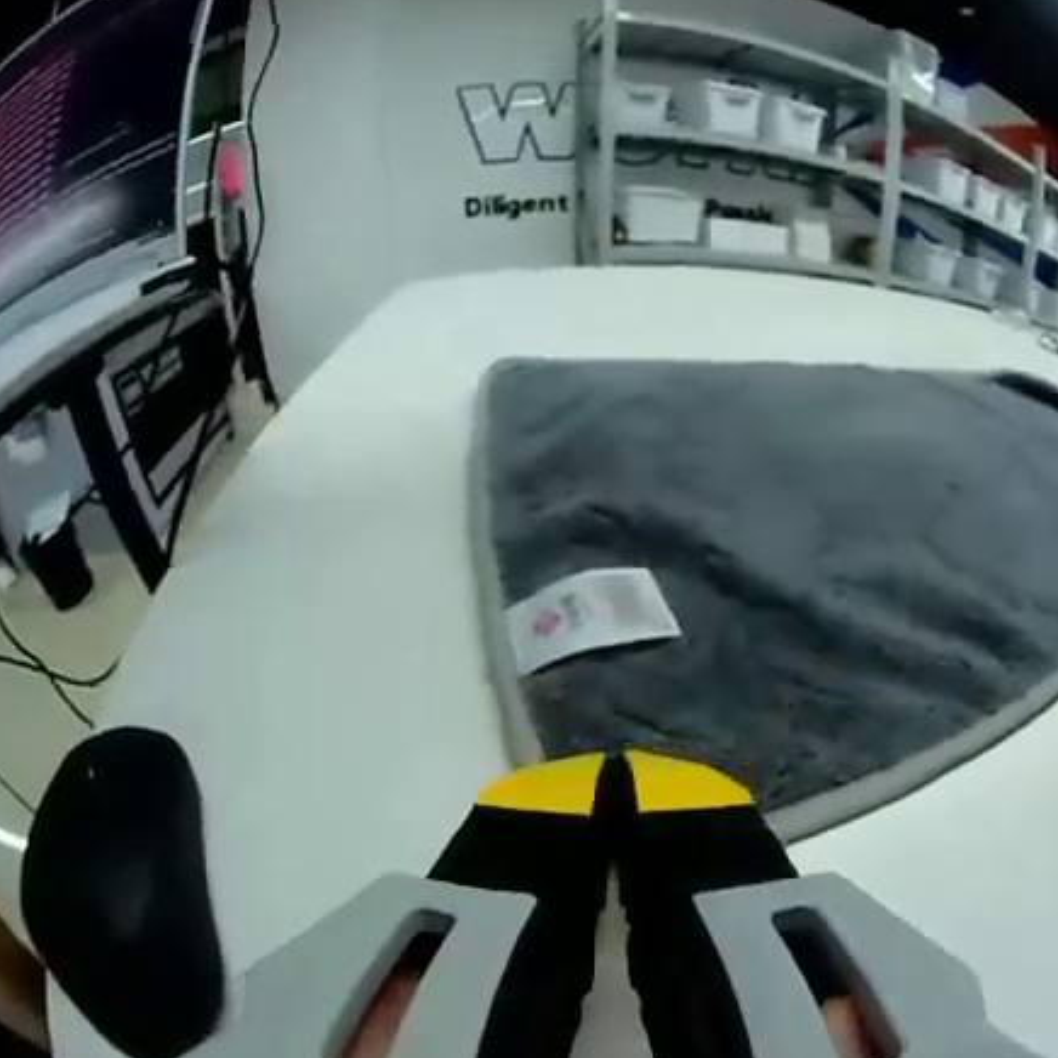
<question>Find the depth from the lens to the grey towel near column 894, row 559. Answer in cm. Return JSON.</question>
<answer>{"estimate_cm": 18.9}</answer>
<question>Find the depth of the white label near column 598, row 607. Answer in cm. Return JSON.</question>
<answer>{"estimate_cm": 16.7}</answer>
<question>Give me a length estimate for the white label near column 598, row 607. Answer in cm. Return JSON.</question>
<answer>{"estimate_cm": 5.1}</answer>
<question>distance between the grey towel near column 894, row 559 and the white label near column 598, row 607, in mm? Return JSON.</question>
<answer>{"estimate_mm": 124}</answer>
